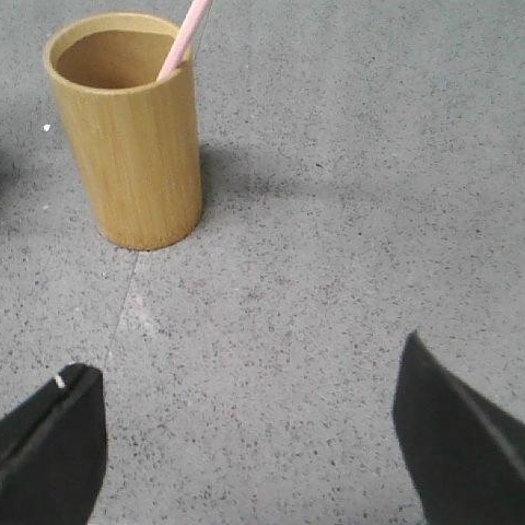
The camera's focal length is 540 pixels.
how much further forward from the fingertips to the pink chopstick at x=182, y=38 Around 19.6 centimetres.
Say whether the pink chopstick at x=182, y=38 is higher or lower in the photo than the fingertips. Higher.
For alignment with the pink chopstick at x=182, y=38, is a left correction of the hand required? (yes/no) Yes.
